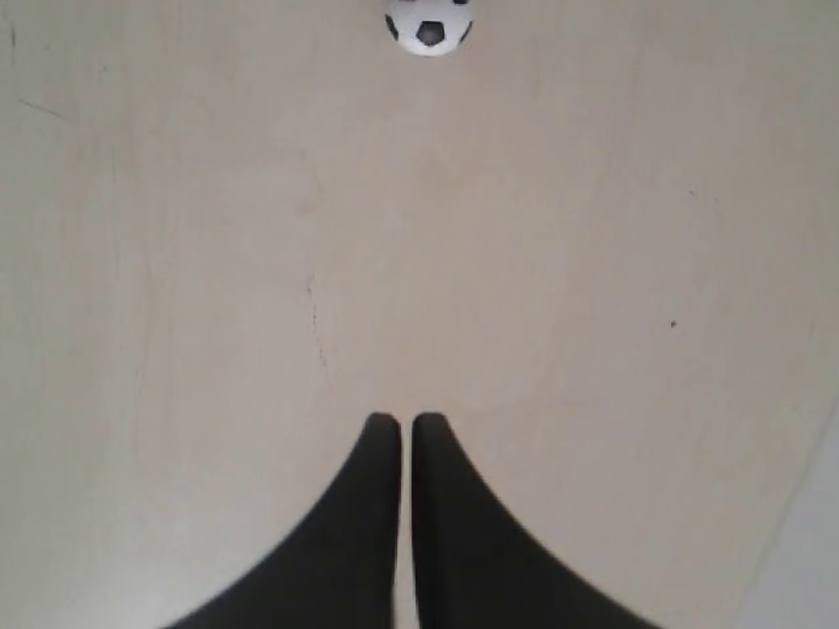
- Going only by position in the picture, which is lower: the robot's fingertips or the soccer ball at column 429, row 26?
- In the picture, the robot's fingertips appear lower than the soccer ball at column 429, row 26.
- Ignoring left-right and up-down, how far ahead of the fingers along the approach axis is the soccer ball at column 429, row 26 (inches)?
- Something like 5.9 in.
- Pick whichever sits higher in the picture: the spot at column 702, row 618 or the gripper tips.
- In the picture, the gripper tips appear higher than the spot at column 702, row 618.
